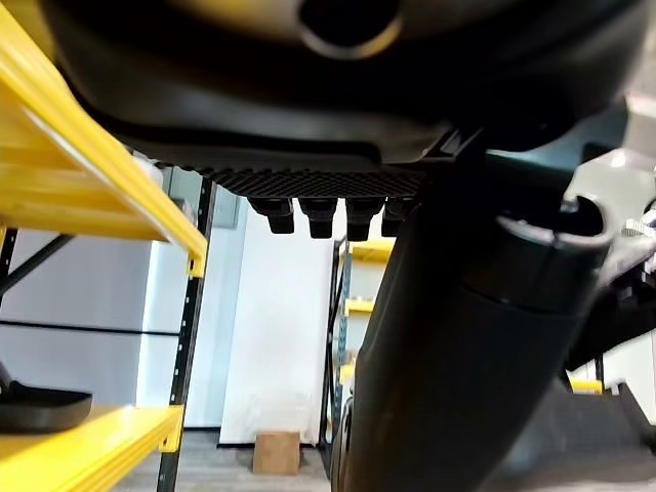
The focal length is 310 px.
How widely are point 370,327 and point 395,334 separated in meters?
0.011

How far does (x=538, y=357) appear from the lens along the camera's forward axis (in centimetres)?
6.1

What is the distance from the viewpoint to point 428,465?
7.6 centimetres

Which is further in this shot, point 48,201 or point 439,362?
point 48,201

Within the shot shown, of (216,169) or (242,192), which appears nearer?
(216,169)

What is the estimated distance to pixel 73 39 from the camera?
1.55 inches

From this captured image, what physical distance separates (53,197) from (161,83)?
0.560 metres

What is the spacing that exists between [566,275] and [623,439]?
0.201 metres

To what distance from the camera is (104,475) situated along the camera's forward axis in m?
0.381

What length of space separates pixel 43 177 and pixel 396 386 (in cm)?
51.3

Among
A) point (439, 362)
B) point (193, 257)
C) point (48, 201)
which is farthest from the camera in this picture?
point (193, 257)

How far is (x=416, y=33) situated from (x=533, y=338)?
5.5 cm

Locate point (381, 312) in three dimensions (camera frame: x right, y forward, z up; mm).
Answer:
(10, 75, -13)

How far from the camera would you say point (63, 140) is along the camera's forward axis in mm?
306

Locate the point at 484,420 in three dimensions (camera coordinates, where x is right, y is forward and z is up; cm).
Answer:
(3.1, 6.8, -3.5)

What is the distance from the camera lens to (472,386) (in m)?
0.066

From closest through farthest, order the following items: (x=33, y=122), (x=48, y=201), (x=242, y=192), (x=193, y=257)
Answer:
(x=242, y=192), (x=33, y=122), (x=48, y=201), (x=193, y=257)

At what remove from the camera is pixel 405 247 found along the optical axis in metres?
0.068

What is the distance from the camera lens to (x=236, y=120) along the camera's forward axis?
5.1cm

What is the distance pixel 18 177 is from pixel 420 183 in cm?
53.4

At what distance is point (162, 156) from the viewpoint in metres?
0.061

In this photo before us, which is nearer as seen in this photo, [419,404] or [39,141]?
[419,404]

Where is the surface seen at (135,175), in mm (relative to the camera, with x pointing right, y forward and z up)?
(-289, 437, 117)
